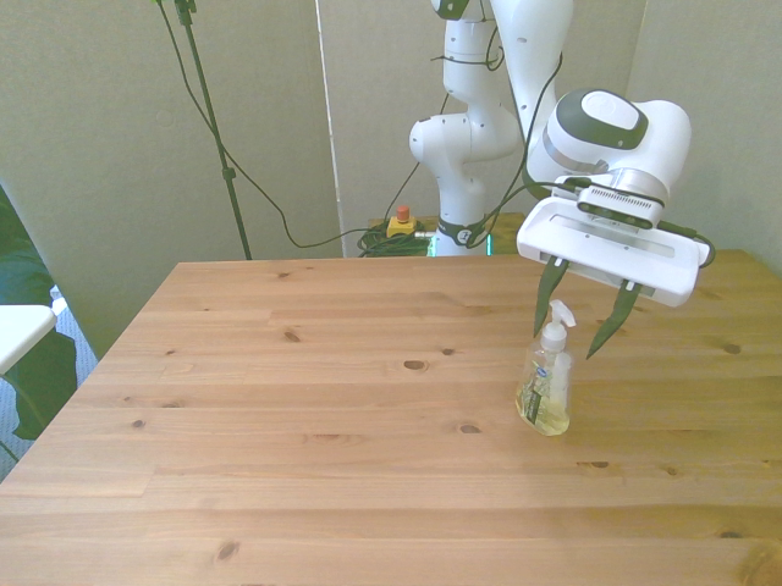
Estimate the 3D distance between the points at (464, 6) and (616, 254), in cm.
51.8
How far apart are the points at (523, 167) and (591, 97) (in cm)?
15.3
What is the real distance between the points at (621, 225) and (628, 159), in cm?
8.4
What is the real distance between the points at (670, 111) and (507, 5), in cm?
26.6
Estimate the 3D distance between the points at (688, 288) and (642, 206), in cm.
10.4
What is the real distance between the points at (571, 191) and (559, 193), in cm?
1.5
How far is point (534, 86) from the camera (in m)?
0.72
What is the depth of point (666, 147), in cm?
57.0
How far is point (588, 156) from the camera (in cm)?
59.3
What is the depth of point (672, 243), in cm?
53.5
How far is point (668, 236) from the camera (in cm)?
54.0
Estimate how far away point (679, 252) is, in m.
0.53
